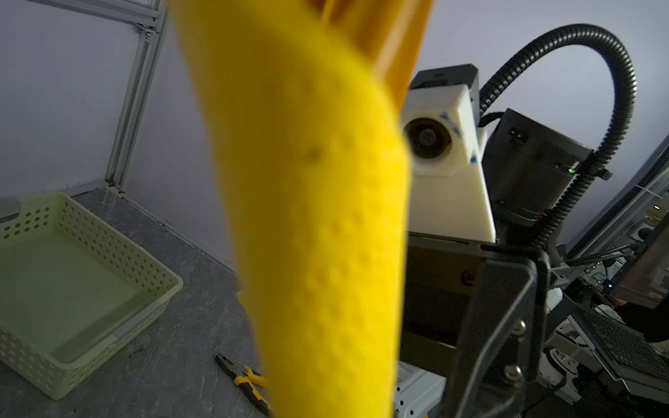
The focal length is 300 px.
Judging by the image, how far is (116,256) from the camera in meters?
0.580

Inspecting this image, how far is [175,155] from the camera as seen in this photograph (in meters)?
0.761

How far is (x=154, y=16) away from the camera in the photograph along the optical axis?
646 mm

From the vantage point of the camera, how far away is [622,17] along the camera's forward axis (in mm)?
527

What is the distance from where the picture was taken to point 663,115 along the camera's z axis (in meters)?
0.556

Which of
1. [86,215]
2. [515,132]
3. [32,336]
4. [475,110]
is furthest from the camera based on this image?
[86,215]

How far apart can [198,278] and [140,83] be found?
1.449 feet

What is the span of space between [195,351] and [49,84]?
524 millimetres

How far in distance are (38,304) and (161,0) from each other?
0.586 m

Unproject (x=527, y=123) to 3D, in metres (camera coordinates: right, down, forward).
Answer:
(0.119, -0.049, 0.186)

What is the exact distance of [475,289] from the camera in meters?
0.134

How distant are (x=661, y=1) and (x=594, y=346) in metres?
0.578

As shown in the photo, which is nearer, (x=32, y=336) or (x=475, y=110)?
(x=475, y=110)

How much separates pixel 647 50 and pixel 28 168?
3.841ft

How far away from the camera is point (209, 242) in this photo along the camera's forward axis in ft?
2.633

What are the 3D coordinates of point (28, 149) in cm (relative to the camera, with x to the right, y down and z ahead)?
(-58.0, -10.6, 58.2)

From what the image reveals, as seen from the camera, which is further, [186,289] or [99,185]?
[99,185]

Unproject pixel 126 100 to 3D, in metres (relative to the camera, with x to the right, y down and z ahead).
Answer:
(-0.491, -0.240, 0.724)

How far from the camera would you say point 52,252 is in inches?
22.10

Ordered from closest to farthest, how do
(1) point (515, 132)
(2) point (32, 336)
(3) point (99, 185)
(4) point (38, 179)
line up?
(1) point (515, 132) → (2) point (32, 336) → (4) point (38, 179) → (3) point (99, 185)

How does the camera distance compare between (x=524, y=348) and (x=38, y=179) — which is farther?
(x=38, y=179)

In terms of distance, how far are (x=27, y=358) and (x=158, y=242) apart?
0.344 meters

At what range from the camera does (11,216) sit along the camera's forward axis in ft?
1.688
